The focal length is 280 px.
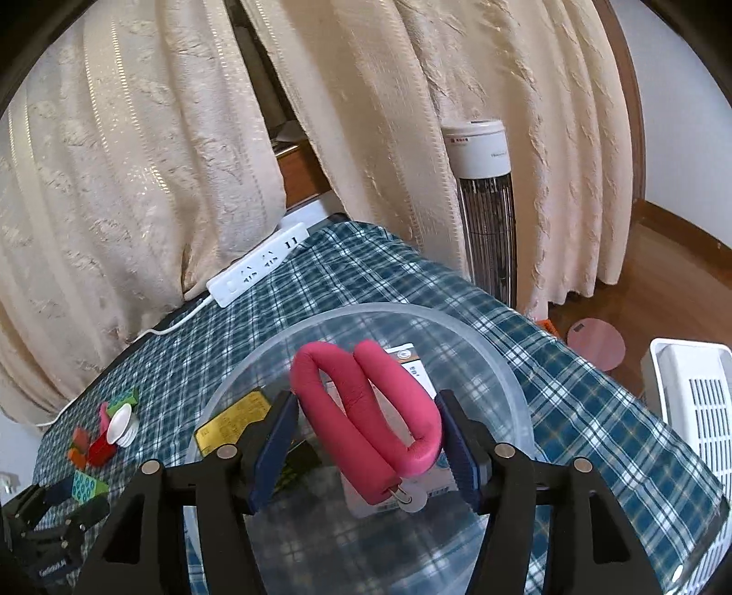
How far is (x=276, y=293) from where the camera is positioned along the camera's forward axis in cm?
36.5

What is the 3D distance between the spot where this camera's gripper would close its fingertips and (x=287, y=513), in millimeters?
103

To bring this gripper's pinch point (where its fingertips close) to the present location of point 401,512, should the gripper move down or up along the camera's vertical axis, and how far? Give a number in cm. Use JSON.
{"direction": "down", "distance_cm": 6.9}

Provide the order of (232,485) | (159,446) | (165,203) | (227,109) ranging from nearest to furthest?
(232,485) < (159,446) < (227,109) < (165,203)

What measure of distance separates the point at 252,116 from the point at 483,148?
365 millimetres

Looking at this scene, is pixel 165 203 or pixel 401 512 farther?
pixel 165 203

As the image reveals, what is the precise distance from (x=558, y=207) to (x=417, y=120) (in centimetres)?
61.5

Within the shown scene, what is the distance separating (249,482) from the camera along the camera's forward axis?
0.064m

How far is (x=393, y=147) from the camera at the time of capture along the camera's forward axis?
38.9cm

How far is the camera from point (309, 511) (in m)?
0.145

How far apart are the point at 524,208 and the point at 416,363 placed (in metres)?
0.670

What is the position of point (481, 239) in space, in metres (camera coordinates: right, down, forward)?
(0.229, -0.167, 0.521)

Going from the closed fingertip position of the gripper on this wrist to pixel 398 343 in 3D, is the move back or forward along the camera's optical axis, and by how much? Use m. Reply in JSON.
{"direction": "forward", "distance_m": 0.095}

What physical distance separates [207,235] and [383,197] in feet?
1.094

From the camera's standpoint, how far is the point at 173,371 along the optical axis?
32.1cm

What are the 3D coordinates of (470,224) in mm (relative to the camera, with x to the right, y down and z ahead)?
(196, -188, 495)

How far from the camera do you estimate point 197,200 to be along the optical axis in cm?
39.7

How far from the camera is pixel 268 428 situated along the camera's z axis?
86 millimetres

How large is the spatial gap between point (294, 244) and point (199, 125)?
24.8 cm

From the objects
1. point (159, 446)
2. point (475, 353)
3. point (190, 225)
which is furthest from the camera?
point (190, 225)

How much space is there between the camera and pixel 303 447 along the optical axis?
0.496 ft

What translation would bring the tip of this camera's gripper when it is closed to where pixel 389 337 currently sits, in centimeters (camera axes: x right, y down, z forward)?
(1.7, -2.4, 10.2)

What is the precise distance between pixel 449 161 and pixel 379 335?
32.3cm

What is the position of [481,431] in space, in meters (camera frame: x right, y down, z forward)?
(0.038, 0.037, 0.084)

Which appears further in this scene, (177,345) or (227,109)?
(177,345)

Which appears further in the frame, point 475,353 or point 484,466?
point 475,353

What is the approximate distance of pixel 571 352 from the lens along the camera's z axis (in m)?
0.162
